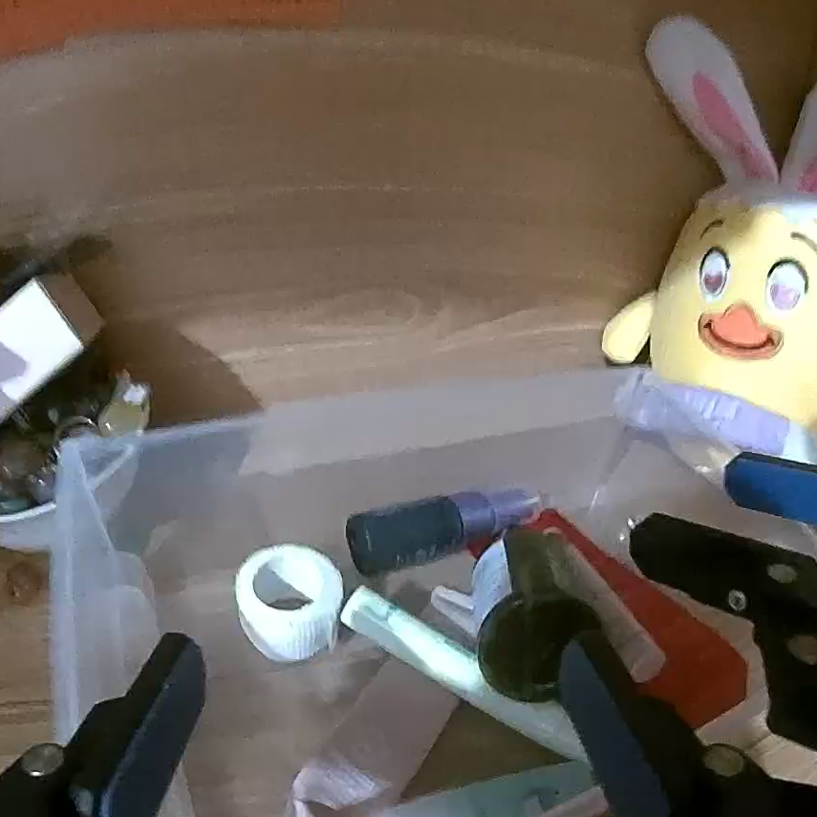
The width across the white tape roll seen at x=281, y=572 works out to 4 cm.
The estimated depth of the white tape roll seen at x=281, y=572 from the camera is 22 cm.
